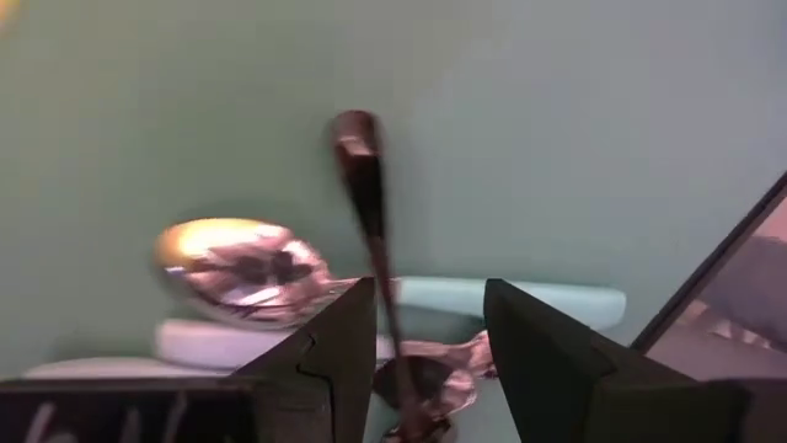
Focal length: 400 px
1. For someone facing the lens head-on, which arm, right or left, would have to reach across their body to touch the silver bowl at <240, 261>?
left
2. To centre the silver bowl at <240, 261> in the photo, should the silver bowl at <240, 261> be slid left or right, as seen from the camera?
right
